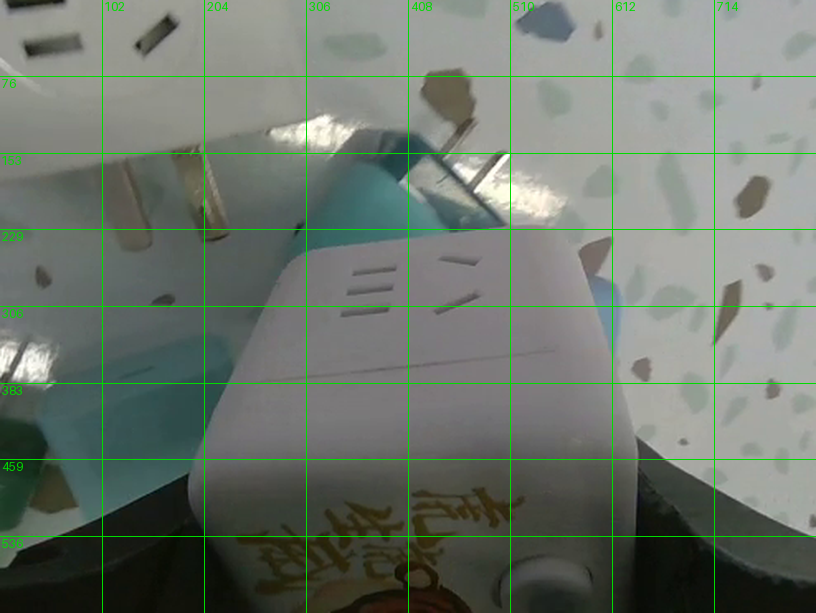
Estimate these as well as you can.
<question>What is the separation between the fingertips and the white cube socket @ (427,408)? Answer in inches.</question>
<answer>2.7 in</answer>
